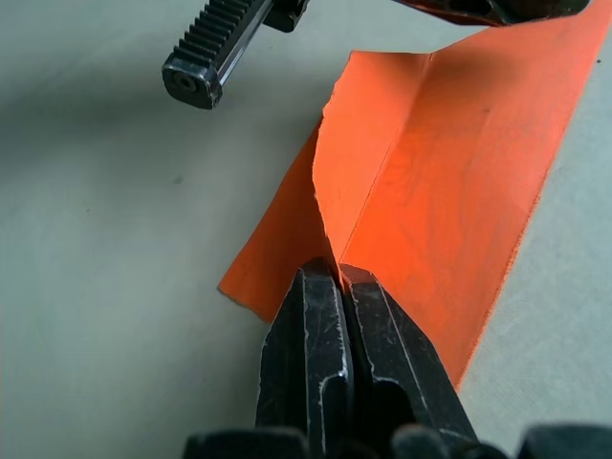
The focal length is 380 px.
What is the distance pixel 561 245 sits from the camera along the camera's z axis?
104 millimetres

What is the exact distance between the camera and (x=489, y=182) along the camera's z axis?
0.365 ft

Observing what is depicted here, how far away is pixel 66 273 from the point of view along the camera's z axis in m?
0.136

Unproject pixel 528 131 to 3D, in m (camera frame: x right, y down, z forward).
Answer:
(0.069, -0.030, 0.116)

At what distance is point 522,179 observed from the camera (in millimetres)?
110

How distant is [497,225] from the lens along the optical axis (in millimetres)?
106

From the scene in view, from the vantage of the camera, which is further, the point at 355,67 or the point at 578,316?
the point at 355,67

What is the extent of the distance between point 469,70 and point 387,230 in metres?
0.069

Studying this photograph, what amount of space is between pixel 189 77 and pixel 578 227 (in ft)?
0.385

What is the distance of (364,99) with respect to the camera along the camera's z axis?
0.125m

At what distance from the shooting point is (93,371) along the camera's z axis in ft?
0.385

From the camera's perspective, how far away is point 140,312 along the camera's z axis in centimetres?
12.3

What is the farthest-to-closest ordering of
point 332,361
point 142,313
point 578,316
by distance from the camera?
point 142,313
point 578,316
point 332,361

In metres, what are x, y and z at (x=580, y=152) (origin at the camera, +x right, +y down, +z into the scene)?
(0.083, -0.023, 0.111)

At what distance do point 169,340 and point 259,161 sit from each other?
2.66 inches

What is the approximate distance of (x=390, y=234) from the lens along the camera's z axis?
0.110 m

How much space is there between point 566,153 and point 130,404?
5.95 inches

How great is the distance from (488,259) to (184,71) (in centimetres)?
10.0

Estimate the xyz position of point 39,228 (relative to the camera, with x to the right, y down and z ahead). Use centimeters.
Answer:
(-10.6, 0.0, 14.8)

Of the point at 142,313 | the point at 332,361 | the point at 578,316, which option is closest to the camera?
the point at 332,361

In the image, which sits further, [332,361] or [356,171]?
[356,171]

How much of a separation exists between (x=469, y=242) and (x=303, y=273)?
5.2cm
